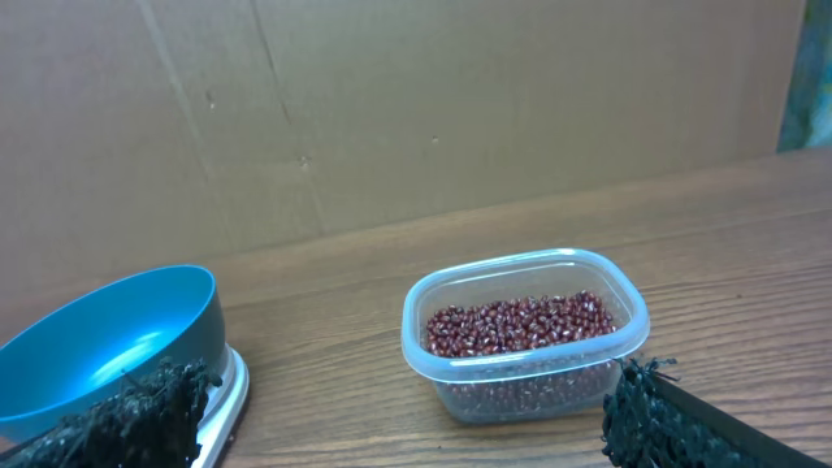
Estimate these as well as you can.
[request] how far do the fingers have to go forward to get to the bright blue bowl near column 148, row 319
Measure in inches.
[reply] Still 9.8 in.
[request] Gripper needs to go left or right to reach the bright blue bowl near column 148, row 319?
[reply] Easy: left.
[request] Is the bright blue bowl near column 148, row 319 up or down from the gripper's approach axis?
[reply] It's down in the gripper's frame.
